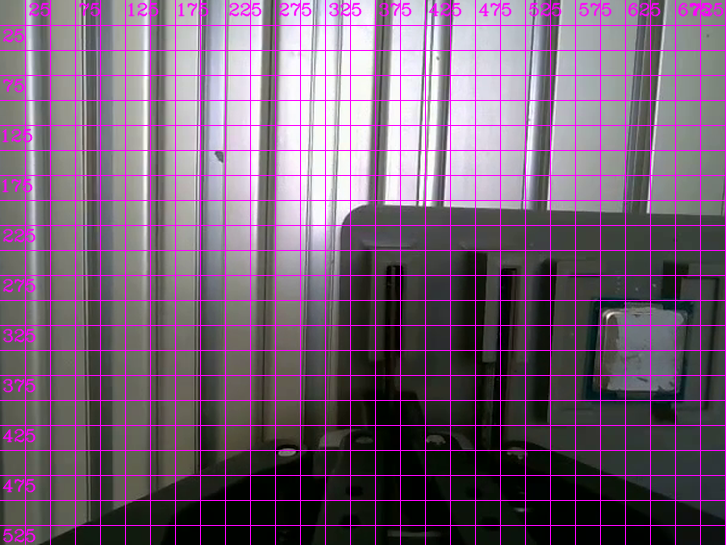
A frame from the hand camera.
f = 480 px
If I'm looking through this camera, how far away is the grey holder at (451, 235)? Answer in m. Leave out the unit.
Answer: 0.168
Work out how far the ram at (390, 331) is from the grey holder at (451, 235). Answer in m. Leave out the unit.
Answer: 0.040
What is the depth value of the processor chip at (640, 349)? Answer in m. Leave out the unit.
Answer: 0.164
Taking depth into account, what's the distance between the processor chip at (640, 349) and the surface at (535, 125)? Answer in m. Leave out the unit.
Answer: 0.087
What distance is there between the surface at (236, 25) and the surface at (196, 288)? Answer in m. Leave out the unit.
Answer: 0.094
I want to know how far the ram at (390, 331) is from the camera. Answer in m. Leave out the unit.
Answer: 0.160
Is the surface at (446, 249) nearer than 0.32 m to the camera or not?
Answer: yes
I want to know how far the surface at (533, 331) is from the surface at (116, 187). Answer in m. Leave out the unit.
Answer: 0.158
